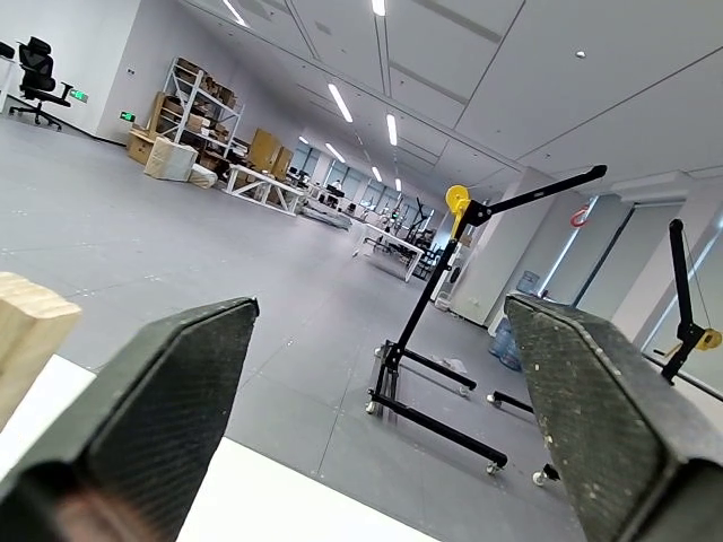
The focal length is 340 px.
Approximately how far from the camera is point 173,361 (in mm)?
63

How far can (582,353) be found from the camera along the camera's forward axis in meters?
0.065

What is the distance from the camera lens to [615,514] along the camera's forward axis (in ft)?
0.190

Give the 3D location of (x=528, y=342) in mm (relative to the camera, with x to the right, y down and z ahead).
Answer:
(38, 14, 87)

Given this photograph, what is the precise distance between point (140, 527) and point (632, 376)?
0.083 meters

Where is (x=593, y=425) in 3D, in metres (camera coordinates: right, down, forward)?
(0.040, 0.025, 0.063)

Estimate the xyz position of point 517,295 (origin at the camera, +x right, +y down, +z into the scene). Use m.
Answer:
(0.039, 0.002, 0.095)

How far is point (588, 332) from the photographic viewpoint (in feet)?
0.218

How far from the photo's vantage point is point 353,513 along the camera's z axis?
0.391 m

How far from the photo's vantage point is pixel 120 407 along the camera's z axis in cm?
5.1

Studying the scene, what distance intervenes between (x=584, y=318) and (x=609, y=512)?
1.36 inches

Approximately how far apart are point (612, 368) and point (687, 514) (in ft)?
0.073

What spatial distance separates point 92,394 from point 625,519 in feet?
0.289

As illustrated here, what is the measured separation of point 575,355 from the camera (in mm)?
67

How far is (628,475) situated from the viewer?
0.055 m

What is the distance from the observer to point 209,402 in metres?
0.076

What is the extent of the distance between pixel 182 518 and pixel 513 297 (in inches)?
3.59
